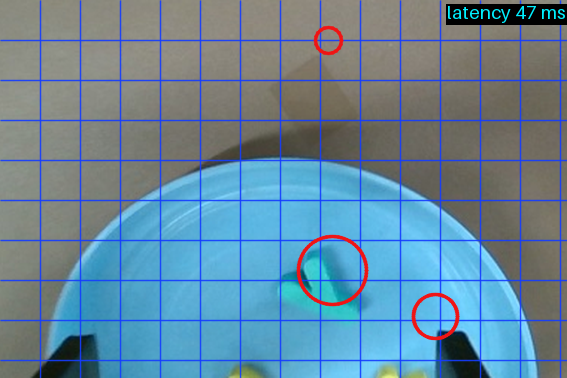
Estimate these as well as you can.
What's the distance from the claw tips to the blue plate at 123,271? It measures 9.9cm.
